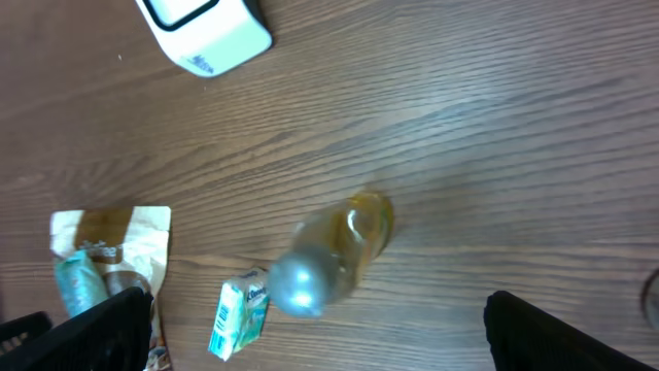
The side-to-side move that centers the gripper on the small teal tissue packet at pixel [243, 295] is 7.5 cm left.
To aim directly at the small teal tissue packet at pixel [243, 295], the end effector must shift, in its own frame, down.
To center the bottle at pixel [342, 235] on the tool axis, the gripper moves 0.8 cm right and 3.4 cm down.
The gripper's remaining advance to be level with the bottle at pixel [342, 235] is 8.8 cm.
